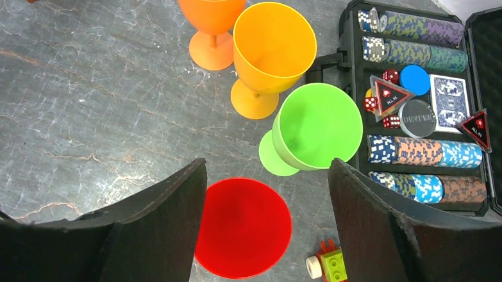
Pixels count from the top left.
gripper has to go left to reach the green cup at (314, 136)? True or false?
false
gripper has to go left to reach the red cup at (246, 223)? True or false?
true
Determine if the end effector, advanced 8 cm along its pointing direction, would still be short of the green cup at (314, 136). True or false?
true
how far ahead of the gripper tips is the red cup at (246, 223) along its axis
Measure in centimeters.
1.5 cm
